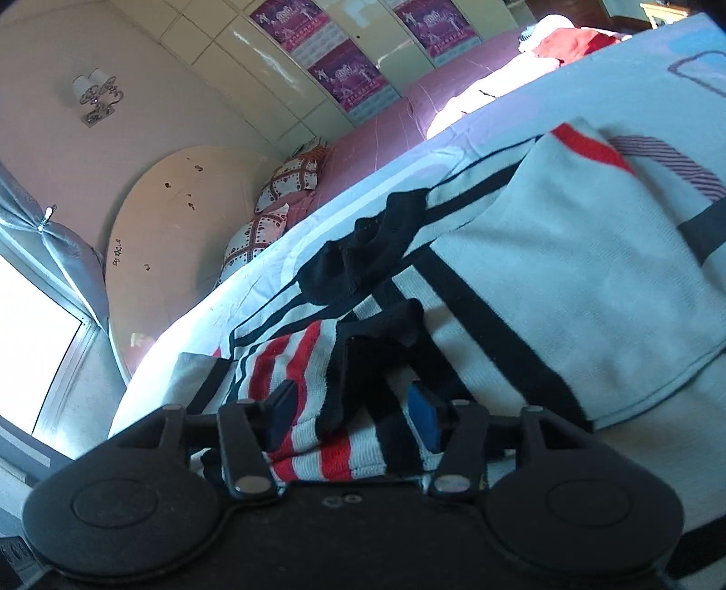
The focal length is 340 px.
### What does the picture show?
A black gripper is over a pale knit garment with black and red stripes on a bed, in a room with a window, a wall lamp and patterned cushions.

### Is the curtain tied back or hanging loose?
The curtain is tied back.

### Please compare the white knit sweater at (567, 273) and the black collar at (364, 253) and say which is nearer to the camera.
The white knit sweater.

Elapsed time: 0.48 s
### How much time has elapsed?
0.48 s

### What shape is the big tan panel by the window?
The big tan panel is round.

